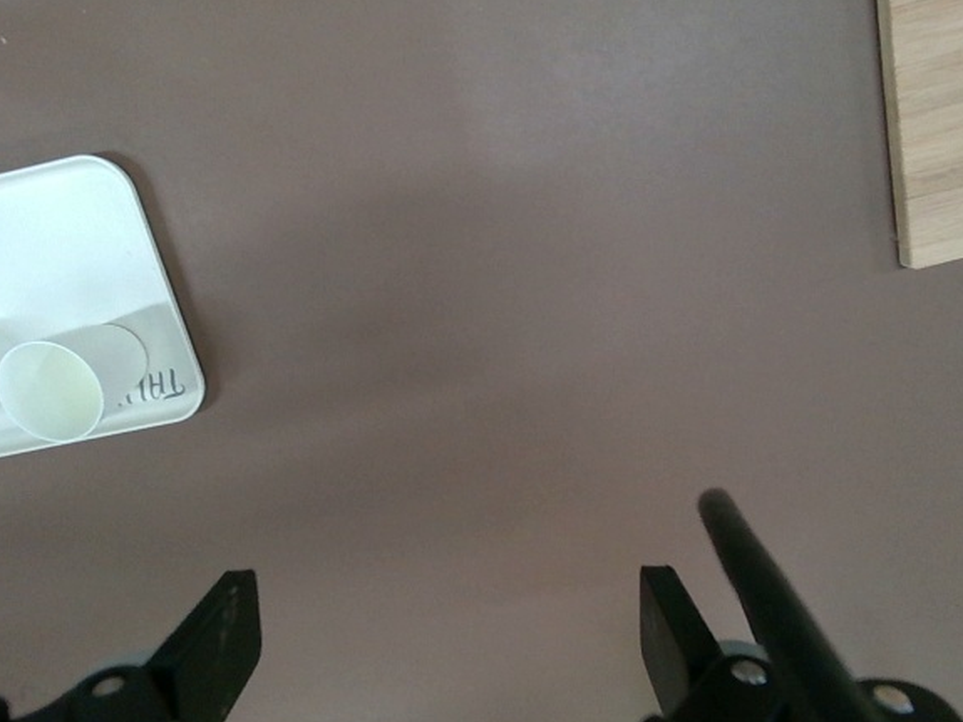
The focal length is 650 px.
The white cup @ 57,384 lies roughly 0.432 meters from the fingertips.
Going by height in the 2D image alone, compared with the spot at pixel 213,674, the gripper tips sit higher.
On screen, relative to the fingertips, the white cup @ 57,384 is higher.
